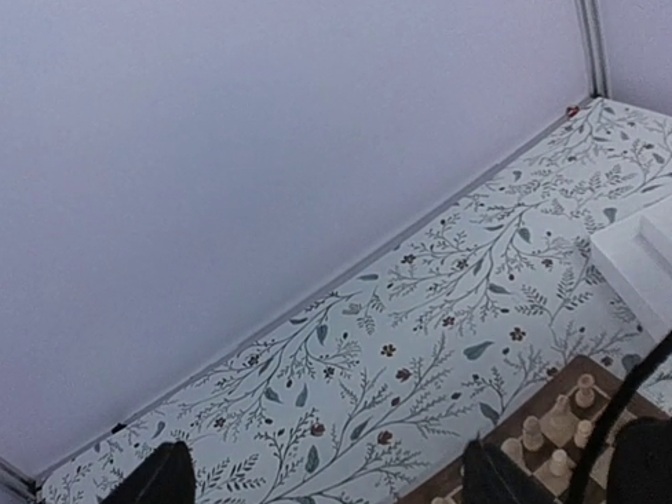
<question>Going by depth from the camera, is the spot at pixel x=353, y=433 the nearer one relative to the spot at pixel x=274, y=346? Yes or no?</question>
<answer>yes</answer>
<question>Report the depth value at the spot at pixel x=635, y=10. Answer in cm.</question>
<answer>60.0</answer>
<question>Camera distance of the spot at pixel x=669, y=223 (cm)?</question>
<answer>46.9</answer>
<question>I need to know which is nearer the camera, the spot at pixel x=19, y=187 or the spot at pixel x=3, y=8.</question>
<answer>spot at pixel x=3, y=8</answer>
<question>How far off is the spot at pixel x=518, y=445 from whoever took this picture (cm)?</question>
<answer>34.9</answer>
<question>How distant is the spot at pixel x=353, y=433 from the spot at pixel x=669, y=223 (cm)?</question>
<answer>44.0</answer>
